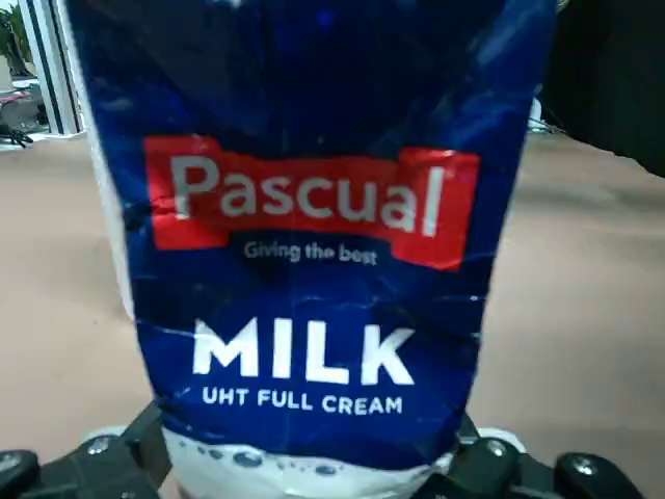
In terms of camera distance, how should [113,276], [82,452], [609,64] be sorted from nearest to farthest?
1. [82,452]
2. [113,276]
3. [609,64]

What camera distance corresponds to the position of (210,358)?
0.07 metres

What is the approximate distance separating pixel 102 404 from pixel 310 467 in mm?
202

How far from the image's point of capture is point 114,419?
21.9 centimetres

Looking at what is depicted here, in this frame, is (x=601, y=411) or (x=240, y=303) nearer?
(x=240, y=303)

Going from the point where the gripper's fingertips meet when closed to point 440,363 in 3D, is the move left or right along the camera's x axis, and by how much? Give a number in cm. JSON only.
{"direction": "right", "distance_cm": 2.7}

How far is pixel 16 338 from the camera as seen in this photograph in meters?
0.27

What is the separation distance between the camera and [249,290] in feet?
0.23

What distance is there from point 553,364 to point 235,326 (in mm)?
279

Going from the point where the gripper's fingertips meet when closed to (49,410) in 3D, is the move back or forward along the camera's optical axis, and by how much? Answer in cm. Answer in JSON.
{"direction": "forward", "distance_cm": 6.5}

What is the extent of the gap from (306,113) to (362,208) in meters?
0.02

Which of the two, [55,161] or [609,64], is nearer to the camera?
[55,161]

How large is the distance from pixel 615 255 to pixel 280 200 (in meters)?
0.50

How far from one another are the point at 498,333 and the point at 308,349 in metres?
0.27

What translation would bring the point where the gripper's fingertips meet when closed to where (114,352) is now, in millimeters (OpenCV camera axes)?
(-136, 14, 107)

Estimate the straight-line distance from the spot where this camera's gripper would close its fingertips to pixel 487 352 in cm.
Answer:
18.0

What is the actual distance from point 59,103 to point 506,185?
86.7 cm

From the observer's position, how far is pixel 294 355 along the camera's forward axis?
0.07 meters

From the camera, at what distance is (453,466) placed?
8.4 cm

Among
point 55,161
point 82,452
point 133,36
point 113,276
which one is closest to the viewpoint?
point 133,36

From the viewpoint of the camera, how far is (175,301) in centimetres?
7.1

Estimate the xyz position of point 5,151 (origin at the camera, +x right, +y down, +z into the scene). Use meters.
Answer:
(-0.525, -0.166, 0.639)

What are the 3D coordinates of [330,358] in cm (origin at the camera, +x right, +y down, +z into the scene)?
(-0.1, 1.9, 7.3)

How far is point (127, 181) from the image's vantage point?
6.4 cm

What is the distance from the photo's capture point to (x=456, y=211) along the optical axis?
0.07m

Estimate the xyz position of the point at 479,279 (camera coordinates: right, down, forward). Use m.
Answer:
(0.024, 0.004, 0.068)
